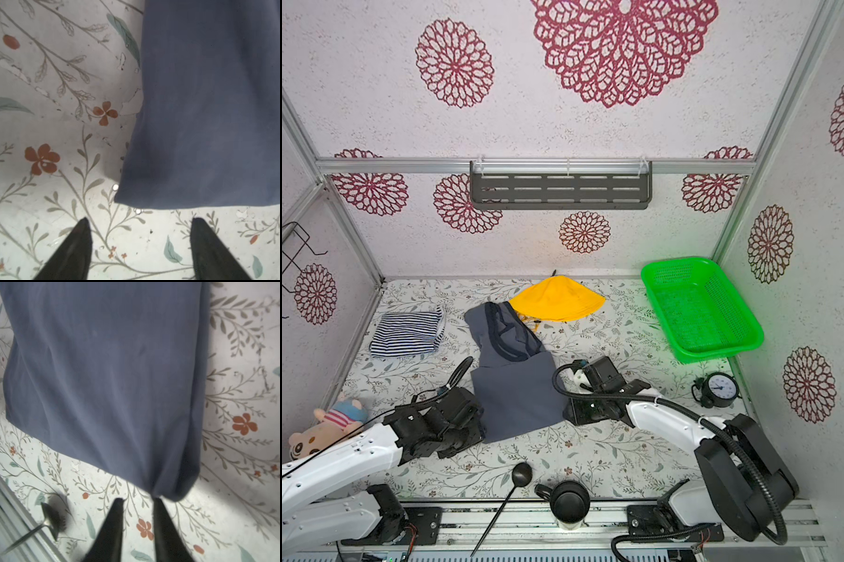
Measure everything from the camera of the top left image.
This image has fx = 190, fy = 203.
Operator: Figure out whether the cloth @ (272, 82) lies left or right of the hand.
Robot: right
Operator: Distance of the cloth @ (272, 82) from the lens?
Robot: 0.126 metres
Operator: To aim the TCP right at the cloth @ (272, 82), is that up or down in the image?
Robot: up
